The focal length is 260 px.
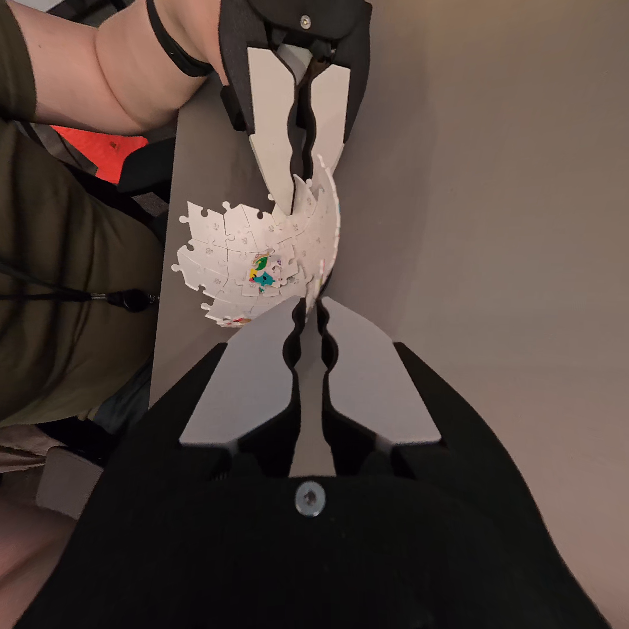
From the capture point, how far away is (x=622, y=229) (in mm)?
153

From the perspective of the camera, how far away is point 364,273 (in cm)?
20.0

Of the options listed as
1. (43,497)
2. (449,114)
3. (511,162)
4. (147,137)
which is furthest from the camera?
(147,137)

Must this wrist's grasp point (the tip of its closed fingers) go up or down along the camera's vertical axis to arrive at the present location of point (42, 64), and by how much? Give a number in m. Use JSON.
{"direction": "up", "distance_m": 0.256}

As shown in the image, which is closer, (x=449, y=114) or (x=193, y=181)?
(x=449, y=114)

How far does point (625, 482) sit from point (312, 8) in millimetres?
299

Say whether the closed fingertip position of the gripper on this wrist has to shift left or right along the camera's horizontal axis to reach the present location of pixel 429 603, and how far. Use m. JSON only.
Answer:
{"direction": "right", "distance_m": 0.018}

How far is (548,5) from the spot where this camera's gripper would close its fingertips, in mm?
282

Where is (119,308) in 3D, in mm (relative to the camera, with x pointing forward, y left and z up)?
(356, 263, 8)

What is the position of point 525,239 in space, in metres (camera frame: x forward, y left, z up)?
(0.168, -0.135, 0.048)

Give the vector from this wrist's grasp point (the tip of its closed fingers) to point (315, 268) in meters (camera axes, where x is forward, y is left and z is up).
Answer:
(0.035, -0.002, 0.024)

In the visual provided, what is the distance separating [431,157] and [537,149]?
6.6 cm

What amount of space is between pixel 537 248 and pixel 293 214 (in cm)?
16.4

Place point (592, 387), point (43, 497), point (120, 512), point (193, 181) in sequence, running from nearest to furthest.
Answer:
point (120, 512) < point (592, 387) < point (193, 181) < point (43, 497)

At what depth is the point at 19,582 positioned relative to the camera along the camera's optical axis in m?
0.158

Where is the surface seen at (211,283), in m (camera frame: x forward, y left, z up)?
(0.206, 0.080, 0.024)

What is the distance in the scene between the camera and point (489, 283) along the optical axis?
0.559 ft

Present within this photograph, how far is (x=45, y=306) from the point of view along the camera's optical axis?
0.290 metres

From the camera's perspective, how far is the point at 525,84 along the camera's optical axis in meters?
0.187

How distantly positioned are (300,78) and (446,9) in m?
0.156

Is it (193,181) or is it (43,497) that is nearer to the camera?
(193,181)

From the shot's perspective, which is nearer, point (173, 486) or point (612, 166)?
point (173, 486)

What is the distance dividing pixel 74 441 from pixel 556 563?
68.8 cm

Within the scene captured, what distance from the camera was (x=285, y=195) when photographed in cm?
19.1

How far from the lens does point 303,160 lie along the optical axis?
7.65 inches

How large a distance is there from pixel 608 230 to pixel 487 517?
0.640ft

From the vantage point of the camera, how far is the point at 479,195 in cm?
18.3
